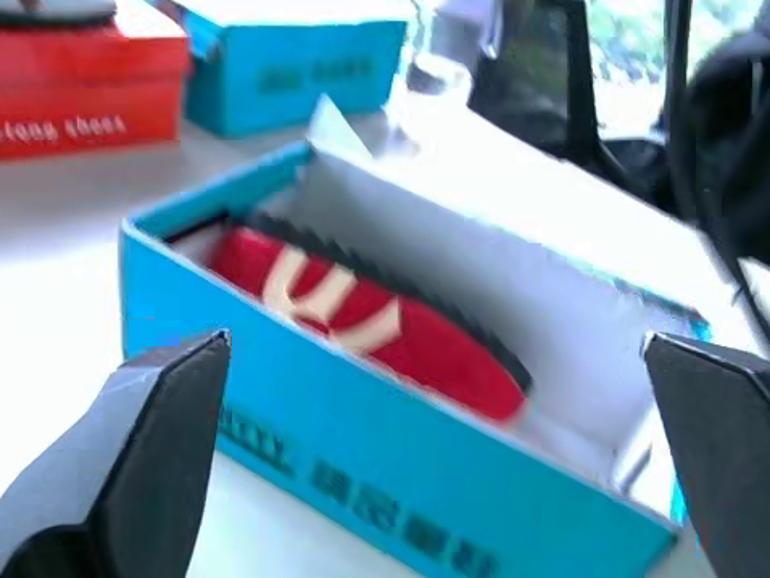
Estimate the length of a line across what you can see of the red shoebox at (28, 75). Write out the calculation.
True size ≈ 6.3 cm
Edges: (25, 30), (36, 157)
Apparent size = √((36 - 25)² + (157 - 30)²) = 127 px
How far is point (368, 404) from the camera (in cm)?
18.1
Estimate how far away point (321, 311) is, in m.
0.238
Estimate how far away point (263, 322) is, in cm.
18.4
